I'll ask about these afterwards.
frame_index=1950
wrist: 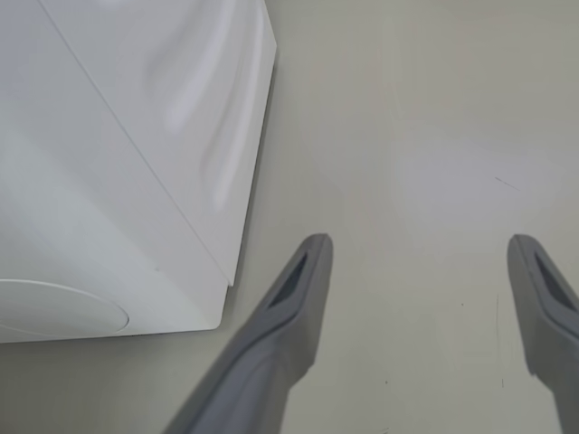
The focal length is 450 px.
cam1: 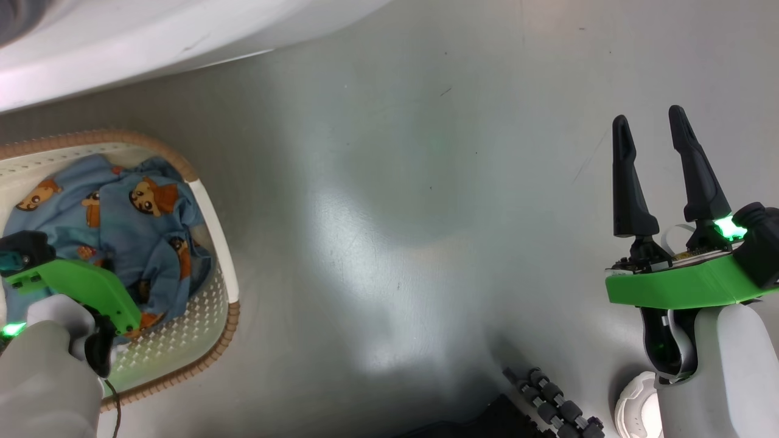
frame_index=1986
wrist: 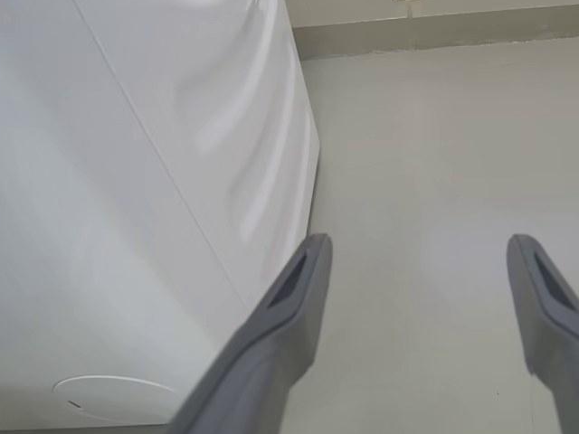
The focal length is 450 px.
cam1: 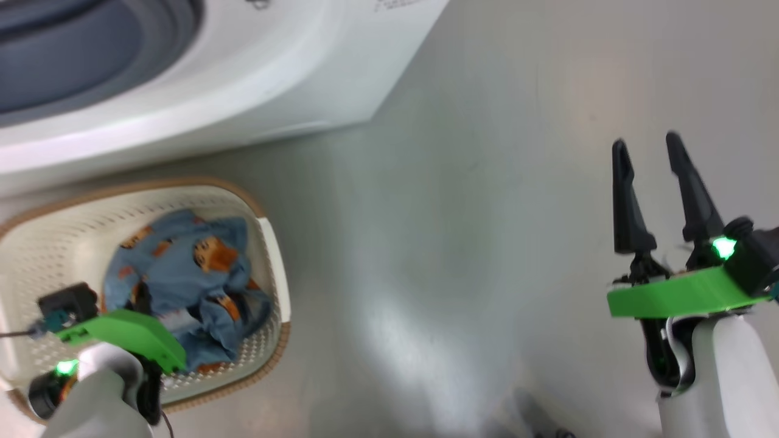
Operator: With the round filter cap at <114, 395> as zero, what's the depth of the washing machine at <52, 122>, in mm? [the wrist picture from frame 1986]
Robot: -195
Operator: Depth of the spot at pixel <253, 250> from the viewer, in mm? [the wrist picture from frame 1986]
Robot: 409
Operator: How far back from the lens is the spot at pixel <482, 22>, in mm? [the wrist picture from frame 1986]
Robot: 798
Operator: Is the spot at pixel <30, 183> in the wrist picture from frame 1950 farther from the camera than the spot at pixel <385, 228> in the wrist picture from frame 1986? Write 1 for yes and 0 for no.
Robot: 0
